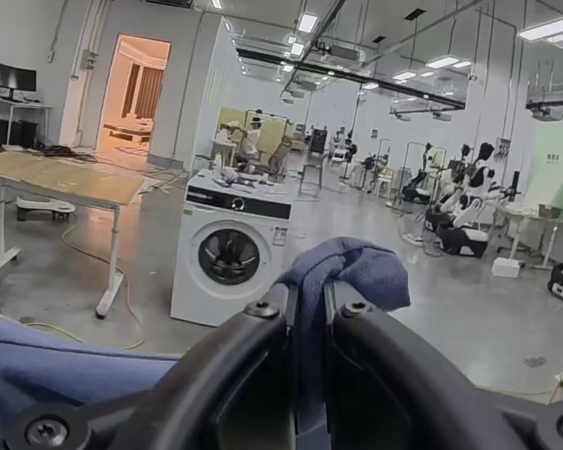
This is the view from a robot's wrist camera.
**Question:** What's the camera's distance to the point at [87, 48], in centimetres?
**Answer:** Maybe 563.4 centimetres.

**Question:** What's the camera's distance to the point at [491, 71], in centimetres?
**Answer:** Maybe 587.5 centimetres.

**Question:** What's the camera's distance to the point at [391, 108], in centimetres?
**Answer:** Maybe 803.0 centimetres.

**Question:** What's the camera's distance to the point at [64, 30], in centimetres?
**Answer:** Maybe 518.9 centimetres.

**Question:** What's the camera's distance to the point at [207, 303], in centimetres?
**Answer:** Maybe 211.5 centimetres.

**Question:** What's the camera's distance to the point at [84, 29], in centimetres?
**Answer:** Maybe 533.1 centimetres.

